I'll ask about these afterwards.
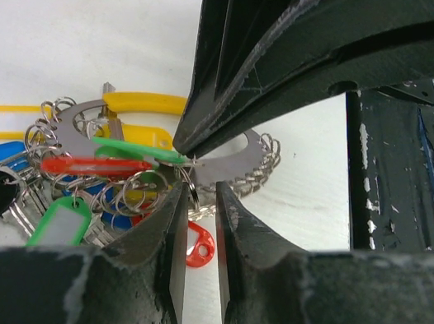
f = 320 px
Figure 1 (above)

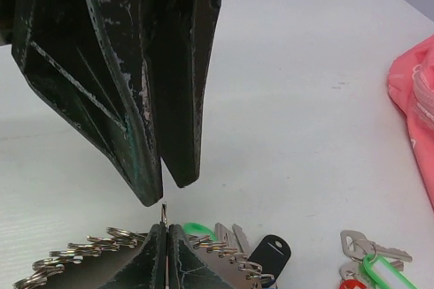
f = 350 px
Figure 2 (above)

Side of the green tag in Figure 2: right.
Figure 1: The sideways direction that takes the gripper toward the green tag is left.
